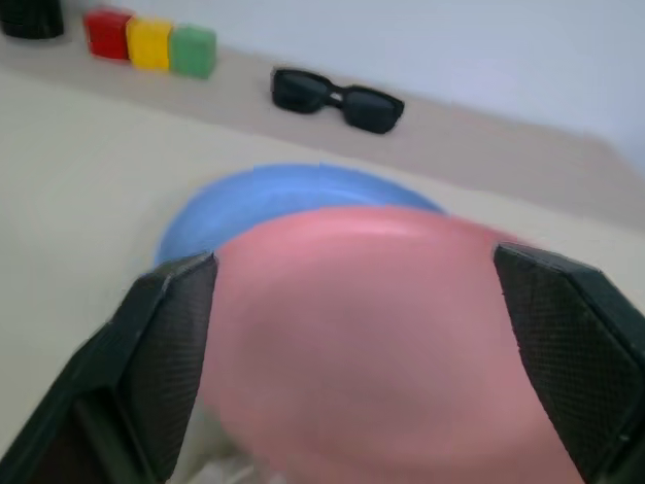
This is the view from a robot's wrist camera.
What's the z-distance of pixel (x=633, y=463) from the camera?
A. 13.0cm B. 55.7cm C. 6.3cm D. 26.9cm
C. 6.3cm
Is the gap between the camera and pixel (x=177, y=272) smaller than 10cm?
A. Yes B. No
A. Yes
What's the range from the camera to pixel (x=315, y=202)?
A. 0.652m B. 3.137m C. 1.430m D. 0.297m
D. 0.297m
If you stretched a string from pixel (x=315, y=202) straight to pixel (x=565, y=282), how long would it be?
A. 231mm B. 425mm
A. 231mm
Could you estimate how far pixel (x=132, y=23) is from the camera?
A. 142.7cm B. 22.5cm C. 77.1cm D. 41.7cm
D. 41.7cm
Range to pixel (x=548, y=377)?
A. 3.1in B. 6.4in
A. 3.1in
